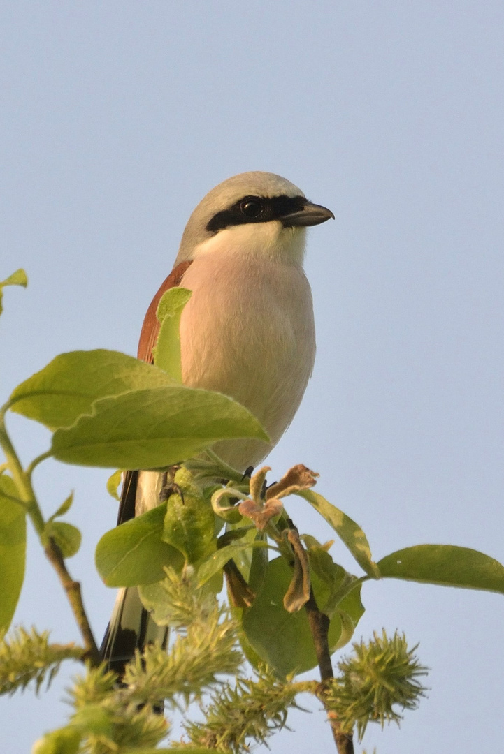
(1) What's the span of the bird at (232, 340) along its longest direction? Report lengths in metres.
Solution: 0.160 meters.
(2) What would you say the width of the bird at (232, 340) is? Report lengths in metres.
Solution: 0.053 meters.
